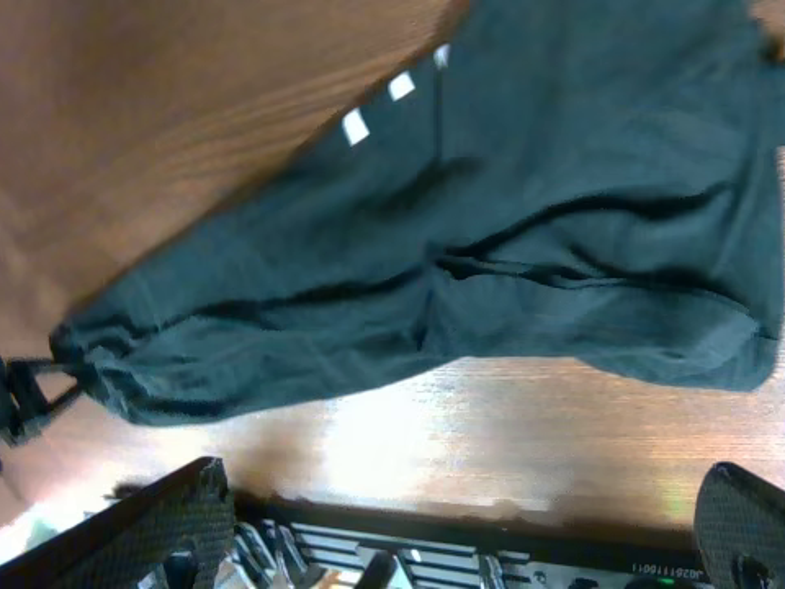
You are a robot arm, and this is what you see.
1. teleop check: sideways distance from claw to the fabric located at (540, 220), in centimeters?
4.0 cm right
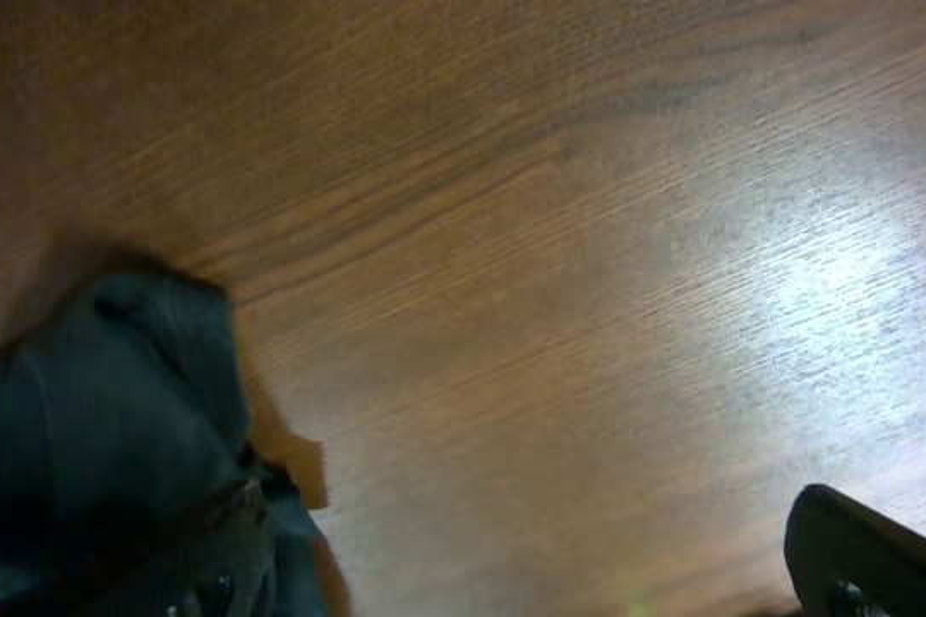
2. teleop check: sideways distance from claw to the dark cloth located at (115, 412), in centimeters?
18.6 cm left
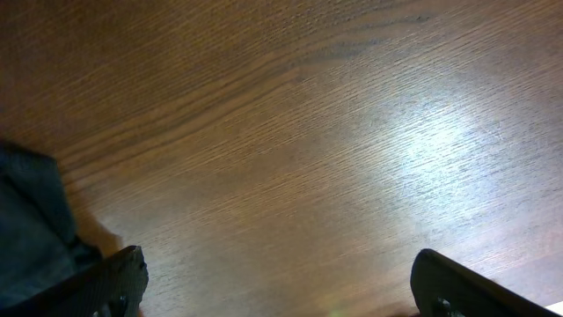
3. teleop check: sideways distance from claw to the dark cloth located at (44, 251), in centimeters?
21.8 cm left
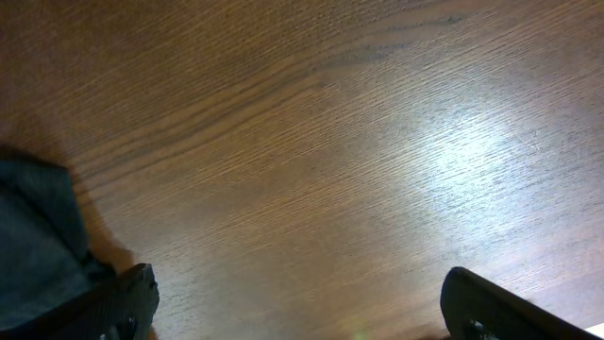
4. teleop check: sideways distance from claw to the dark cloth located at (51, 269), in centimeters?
21.5 cm left
